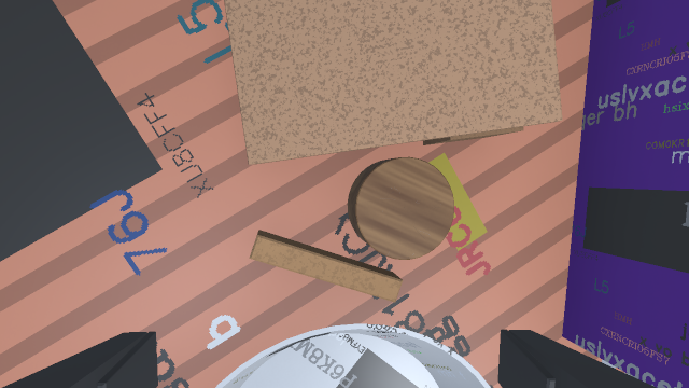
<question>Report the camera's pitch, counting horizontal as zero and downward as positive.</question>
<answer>80 degrees.</answer>
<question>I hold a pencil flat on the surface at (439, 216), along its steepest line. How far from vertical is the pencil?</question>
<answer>90 degrees.</answer>
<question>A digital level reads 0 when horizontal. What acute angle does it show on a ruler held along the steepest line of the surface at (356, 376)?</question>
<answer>0 degrees.</answer>
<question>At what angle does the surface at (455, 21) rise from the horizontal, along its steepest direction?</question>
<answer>21 degrees.</answer>
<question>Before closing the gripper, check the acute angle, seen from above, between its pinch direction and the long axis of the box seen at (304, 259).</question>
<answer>19 degrees.</answer>
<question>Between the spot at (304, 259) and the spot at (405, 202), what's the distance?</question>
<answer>0.049 m.</answer>
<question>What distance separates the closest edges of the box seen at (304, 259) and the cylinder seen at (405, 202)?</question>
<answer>0.008 m.</answer>
